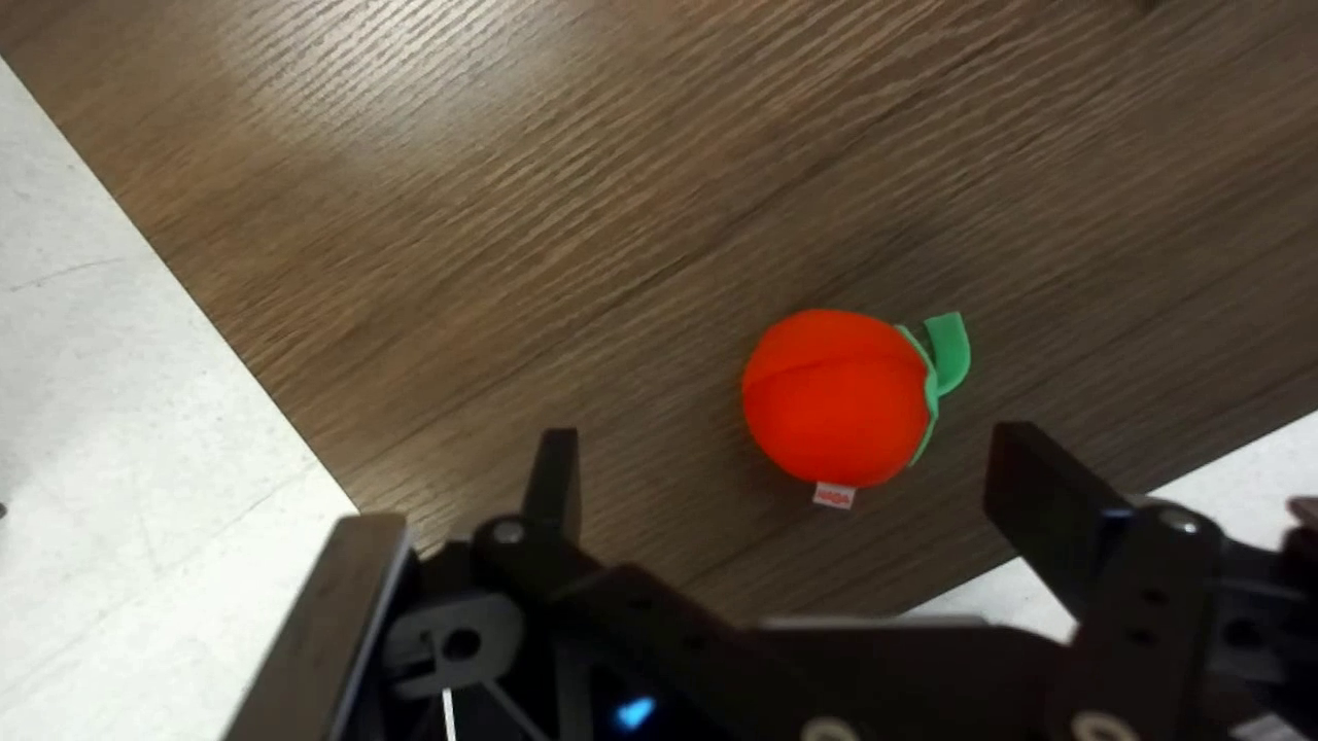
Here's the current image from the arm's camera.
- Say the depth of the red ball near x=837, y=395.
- 21.0 centimeters
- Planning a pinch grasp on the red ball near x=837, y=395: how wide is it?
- 5.6 centimeters
